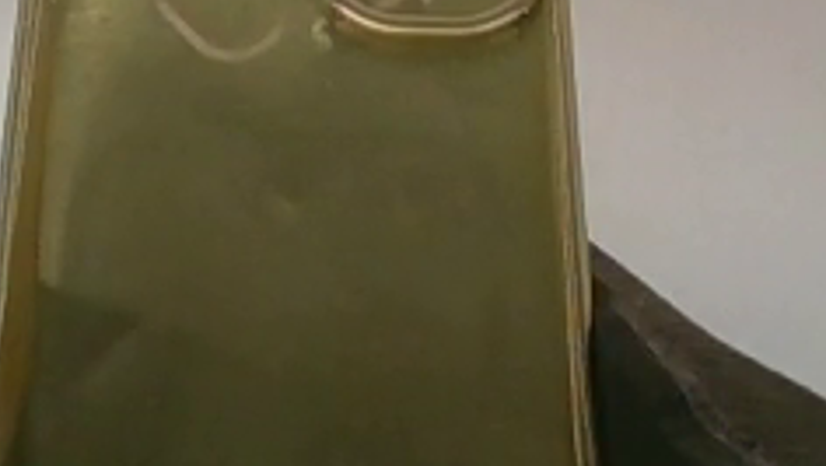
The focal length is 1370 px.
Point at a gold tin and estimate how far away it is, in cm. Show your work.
Position in the image: (274, 464)
Endpoints: (1, 206), (579, 206)
Size in pixels = 579 - 1 = 578 px
Physical size ~ 5.3 cm
Depth = focal length * physical size / size in pixels = 1370 * 5.3 / 578 = 12.6 cm
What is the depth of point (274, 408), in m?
0.12
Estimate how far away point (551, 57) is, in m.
0.13
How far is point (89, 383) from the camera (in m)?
0.12
